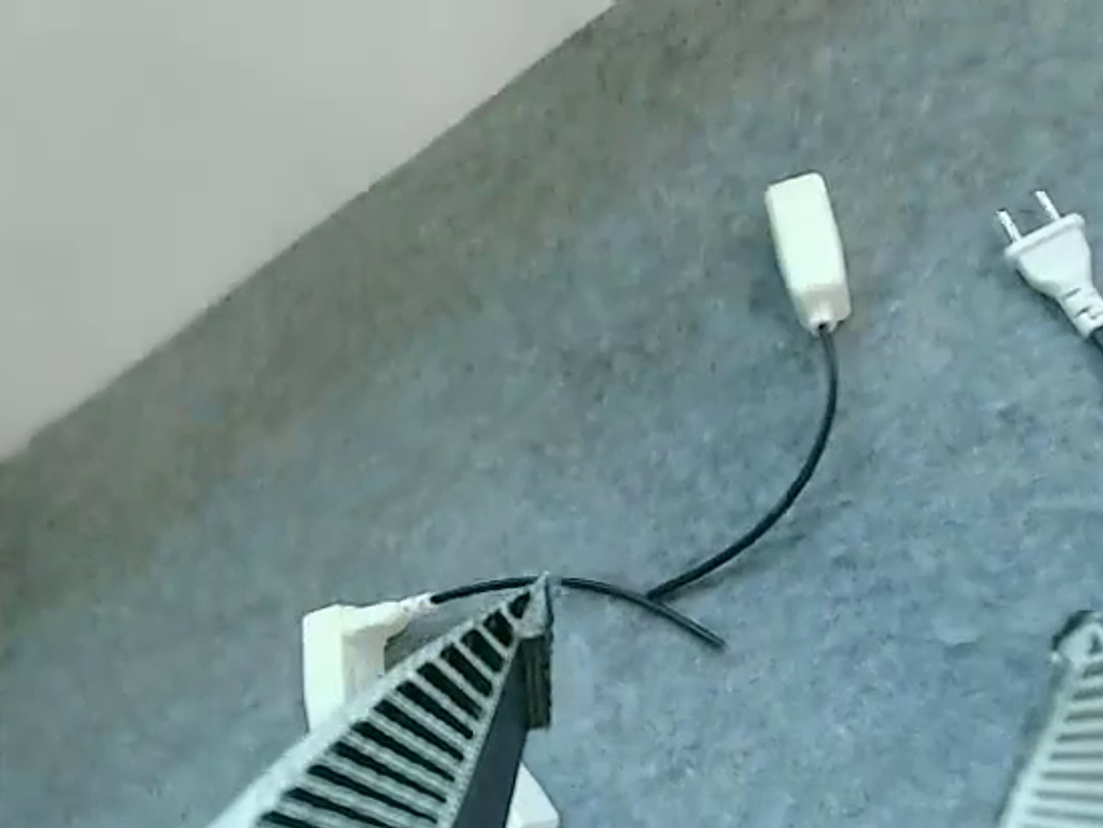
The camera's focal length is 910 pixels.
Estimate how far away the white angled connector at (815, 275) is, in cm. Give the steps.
Physical span ~ 5.9 cm
Edge pixels: (791, 177), (829, 330)
Span in pixels = sqrt((829 - 791)**2 + (330 - 177)**2) = 158 px
Depth = focal length * physical span / span in pixels = 910 * 5.9 / 158 = 34.0 cm
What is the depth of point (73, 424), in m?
0.588
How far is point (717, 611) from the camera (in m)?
0.315
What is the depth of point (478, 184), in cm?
46.4
